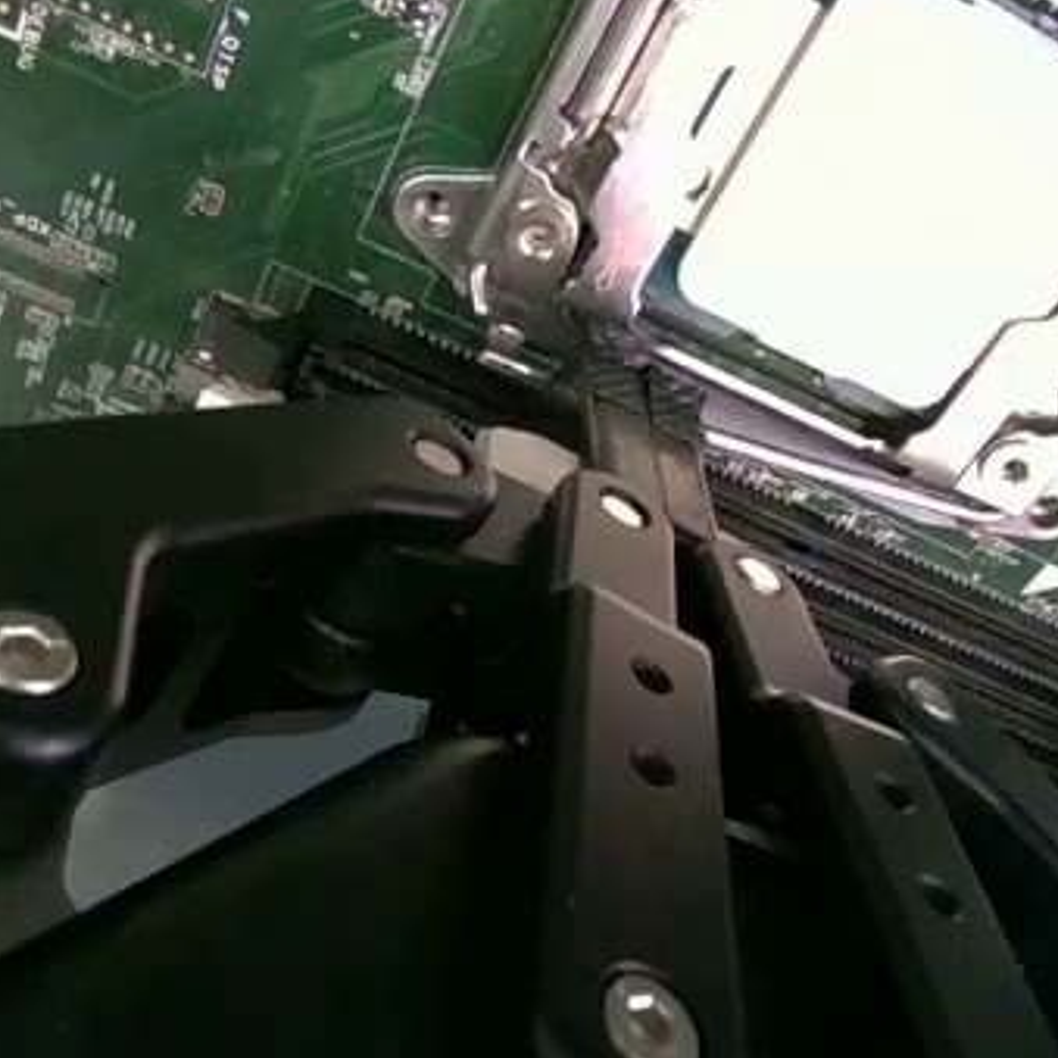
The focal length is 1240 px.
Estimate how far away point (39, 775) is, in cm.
6.7
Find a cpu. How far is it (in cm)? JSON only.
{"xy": [919, 191], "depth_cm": 14.0}
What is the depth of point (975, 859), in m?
0.103
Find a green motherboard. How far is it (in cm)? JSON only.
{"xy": [244, 76], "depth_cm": 14.4}
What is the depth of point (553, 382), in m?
0.161
